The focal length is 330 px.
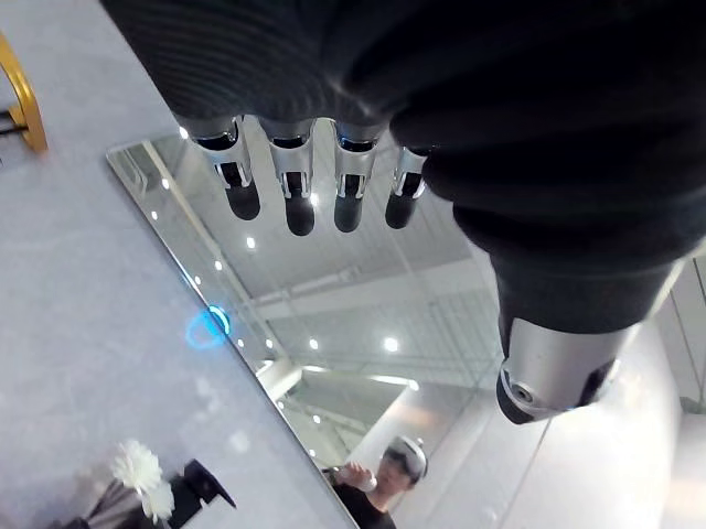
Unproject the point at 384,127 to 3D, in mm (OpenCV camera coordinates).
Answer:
(5, -40, 90)

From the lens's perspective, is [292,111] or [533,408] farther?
[533,408]

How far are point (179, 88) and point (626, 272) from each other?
0.315 ft

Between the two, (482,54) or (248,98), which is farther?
(248,98)

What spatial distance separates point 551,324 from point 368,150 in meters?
0.083

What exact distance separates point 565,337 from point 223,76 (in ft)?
0.326

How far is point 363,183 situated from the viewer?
148 millimetres

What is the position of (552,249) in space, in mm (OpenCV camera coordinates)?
(36, -5, 64)

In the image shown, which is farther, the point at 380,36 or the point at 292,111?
the point at 292,111

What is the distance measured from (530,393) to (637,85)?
0.099 m

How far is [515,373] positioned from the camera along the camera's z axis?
0.109 metres

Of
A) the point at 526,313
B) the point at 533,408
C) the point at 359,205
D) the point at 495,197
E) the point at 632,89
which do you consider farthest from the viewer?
the point at 359,205

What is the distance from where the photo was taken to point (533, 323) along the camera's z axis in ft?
0.293

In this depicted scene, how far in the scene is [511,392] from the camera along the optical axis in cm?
12.3

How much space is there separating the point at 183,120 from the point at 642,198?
0.101 meters

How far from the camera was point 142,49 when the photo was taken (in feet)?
0.201

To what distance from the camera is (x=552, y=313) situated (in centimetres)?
8.1

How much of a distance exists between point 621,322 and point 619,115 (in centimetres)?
5.1

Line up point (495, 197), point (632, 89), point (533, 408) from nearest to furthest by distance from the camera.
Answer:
point (632, 89)
point (495, 197)
point (533, 408)

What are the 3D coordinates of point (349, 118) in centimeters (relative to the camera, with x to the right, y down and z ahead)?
(-0.3, -3.5, 7.3)

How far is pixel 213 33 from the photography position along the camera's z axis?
54 millimetres

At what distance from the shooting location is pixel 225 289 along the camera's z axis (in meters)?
0.556

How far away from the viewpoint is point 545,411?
0.387ft
